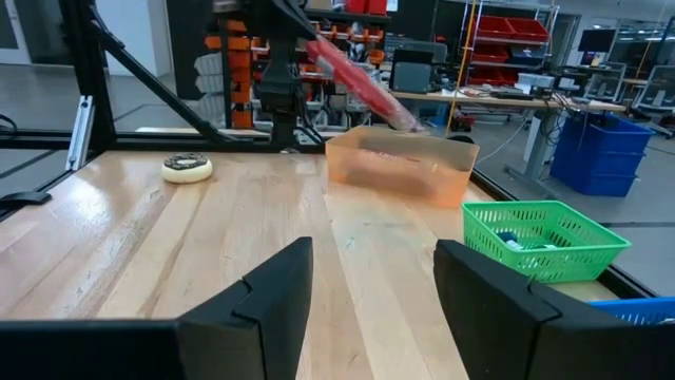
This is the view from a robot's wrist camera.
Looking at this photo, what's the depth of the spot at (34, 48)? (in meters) roughly 4.160 meters
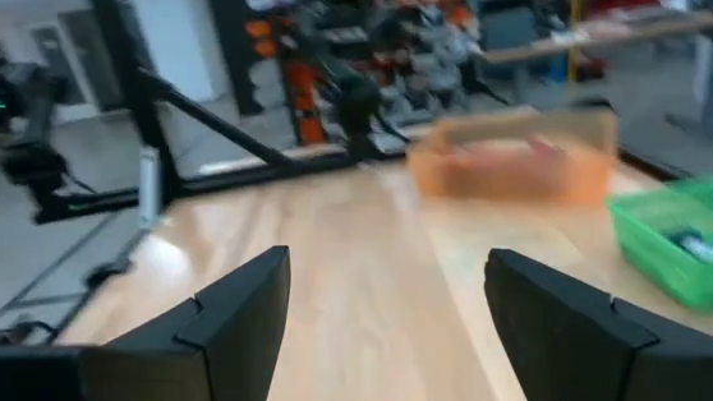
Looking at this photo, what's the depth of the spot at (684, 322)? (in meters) roughly 0.328 meters
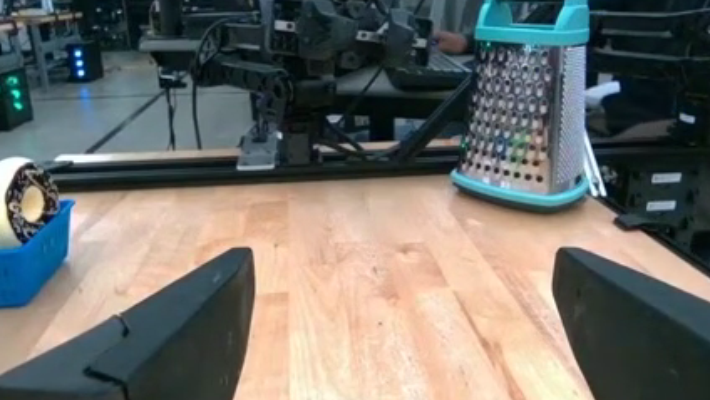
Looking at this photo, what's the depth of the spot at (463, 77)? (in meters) roughly 1.002 meters
